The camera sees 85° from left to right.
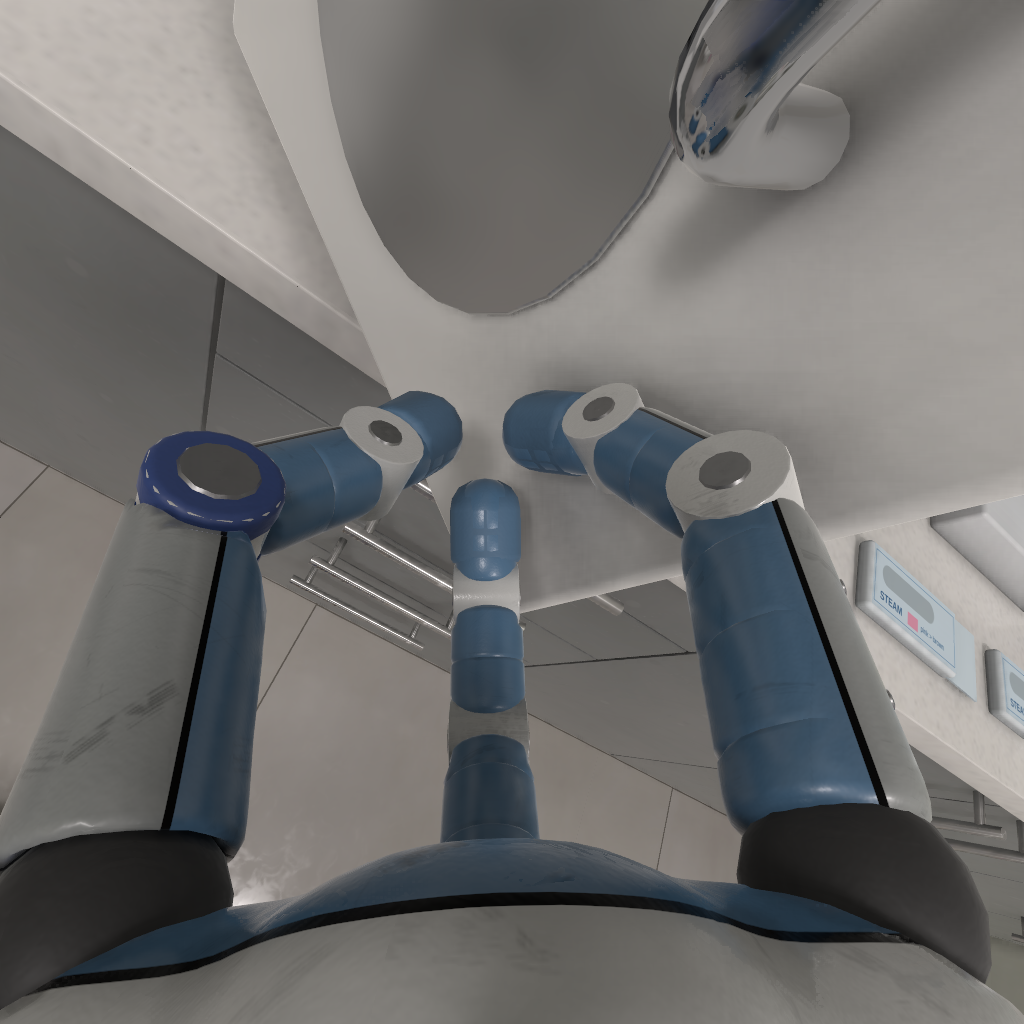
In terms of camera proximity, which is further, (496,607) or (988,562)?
(988,562)

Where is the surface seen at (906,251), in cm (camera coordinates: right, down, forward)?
(5.3, -3.5, 7.4)

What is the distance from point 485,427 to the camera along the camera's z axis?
161 mm

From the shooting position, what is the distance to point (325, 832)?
0.994 m

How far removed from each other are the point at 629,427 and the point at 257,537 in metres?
0.063

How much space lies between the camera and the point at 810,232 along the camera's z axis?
82mm

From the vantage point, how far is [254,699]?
0.205ft

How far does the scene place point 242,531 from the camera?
0.073 metres

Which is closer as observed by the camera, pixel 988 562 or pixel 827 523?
pixel 827 523

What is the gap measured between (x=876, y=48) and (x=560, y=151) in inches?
2.18

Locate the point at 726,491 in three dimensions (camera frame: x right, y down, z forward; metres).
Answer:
(0.030, -0.003, 0.078)

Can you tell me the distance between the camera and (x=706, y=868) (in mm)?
1393

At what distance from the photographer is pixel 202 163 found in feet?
0.810

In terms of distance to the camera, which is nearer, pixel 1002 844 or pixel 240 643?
pixel 240 643

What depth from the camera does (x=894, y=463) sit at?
0.273ft

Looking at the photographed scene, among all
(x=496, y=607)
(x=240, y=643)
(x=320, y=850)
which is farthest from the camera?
(x=320, y=850)

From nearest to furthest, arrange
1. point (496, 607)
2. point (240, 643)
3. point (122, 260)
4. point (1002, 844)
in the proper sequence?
point (240, 643)
point (496, 607)
point (122, 260)
point (1002, 844)

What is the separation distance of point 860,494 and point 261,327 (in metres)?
0.365

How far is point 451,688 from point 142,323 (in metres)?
0.414

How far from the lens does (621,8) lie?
9.2cm

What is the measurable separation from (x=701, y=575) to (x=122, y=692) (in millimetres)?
65

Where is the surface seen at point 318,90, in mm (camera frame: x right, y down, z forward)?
(-62, -134, 176)

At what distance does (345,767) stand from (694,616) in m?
1.125
